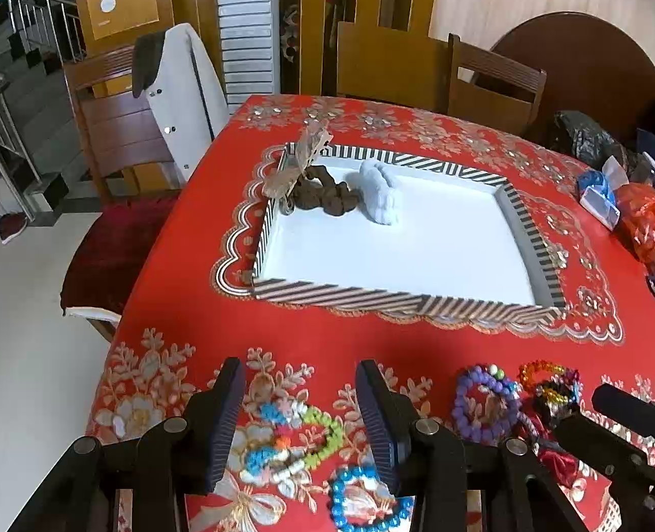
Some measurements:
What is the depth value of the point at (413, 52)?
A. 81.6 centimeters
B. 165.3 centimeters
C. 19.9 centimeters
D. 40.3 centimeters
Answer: A
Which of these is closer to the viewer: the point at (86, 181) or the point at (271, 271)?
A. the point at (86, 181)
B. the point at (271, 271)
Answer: B
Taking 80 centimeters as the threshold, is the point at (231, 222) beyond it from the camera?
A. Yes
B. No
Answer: B
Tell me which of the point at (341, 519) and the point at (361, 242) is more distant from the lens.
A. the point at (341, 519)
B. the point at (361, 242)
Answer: B
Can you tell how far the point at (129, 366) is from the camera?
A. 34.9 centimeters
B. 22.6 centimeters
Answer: B
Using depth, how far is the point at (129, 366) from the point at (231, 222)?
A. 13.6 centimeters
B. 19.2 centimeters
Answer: B
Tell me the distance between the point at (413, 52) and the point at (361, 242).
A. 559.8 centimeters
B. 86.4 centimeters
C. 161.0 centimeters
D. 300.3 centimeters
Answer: B
